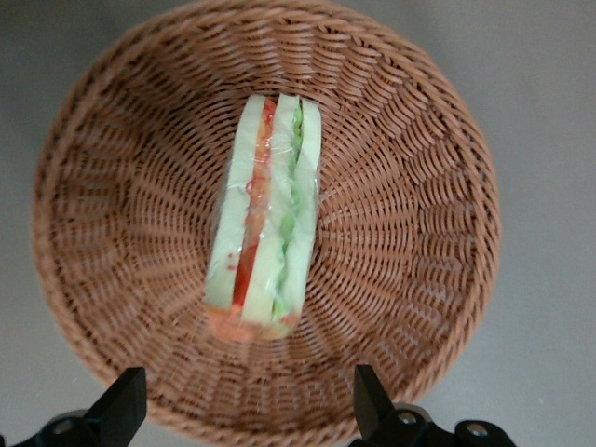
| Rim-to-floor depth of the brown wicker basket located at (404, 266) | 4.1 centimetres |
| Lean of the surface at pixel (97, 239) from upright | 32 deg |
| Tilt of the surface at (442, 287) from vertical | 33 deg |
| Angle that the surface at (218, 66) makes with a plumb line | 31 deg |
